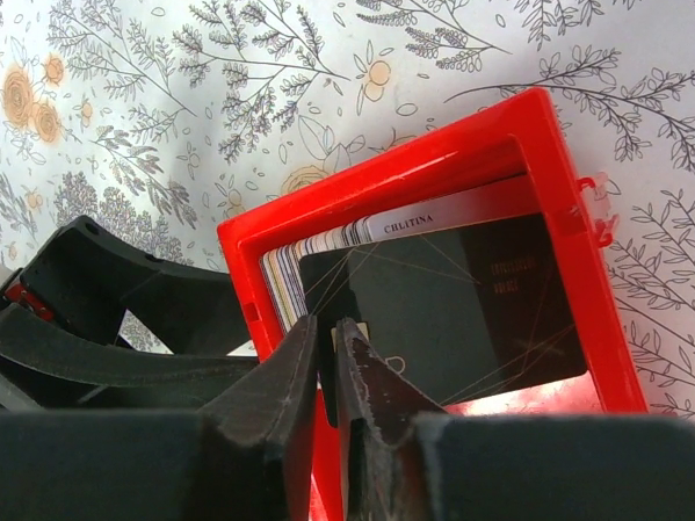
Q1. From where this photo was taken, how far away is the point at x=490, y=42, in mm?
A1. about 200 mm

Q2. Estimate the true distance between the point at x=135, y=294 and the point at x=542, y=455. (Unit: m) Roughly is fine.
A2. about 0.24 m

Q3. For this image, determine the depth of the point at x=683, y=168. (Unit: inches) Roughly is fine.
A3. about 7 in

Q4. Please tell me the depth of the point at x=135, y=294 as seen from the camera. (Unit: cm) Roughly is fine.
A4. about 24 cm

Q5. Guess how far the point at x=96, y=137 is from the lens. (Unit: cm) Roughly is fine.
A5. about 33 cm

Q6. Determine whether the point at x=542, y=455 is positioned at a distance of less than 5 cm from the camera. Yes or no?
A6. yes

